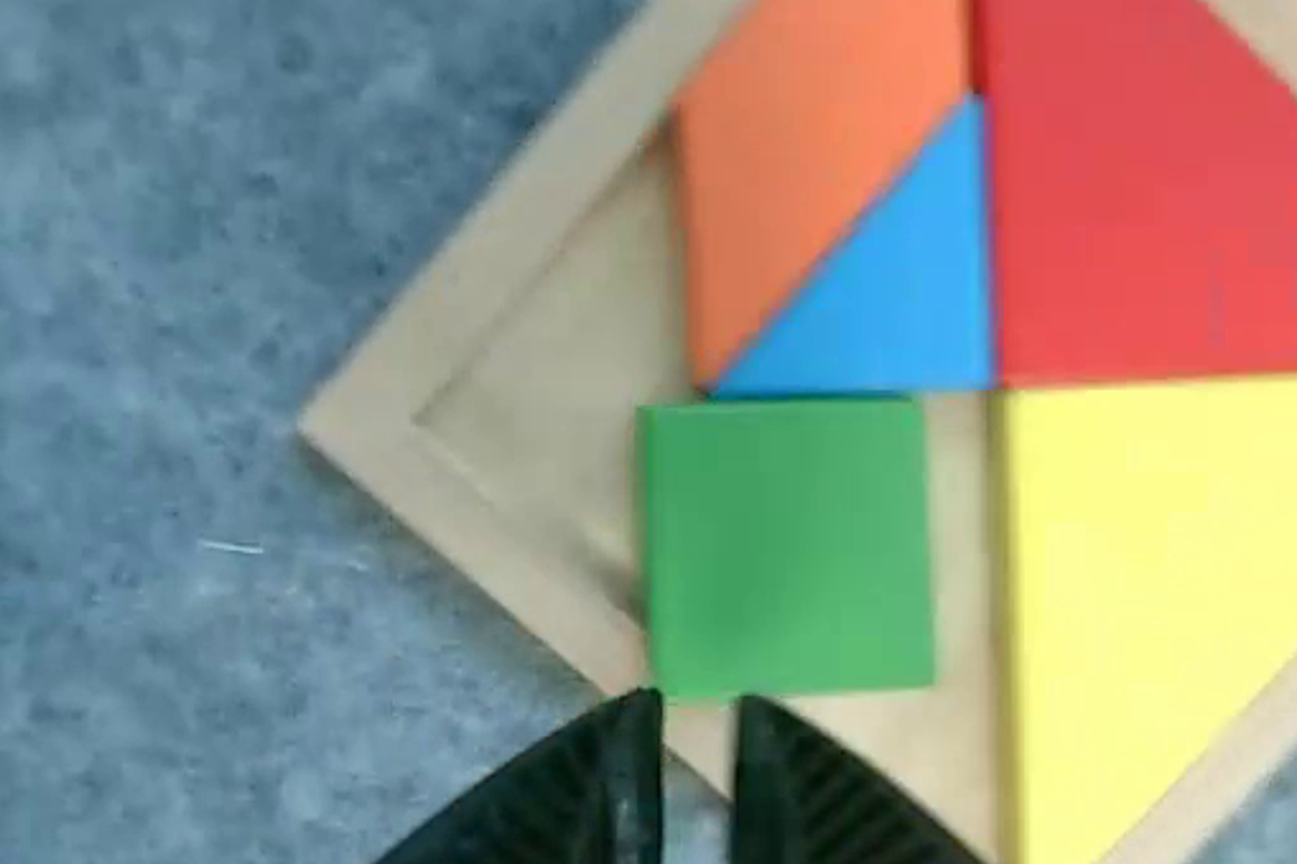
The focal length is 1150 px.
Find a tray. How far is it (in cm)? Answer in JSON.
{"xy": [370, 447], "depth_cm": 14.1}
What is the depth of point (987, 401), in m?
0.146
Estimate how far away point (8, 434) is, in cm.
14.7
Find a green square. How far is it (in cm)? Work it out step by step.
Position in the image: (786, 546)
Edge pixels: (783, 400), (792, 693)
Size in the image = √((792 − 783)² + (693 − 400)²) = 293 px
Physical size ≈ 3.7 cm
Distance from the camera = focal length × physical size / size in the image = 1150 × 3.7 / 293 = 14.5 cm
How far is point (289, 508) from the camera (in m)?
0.149
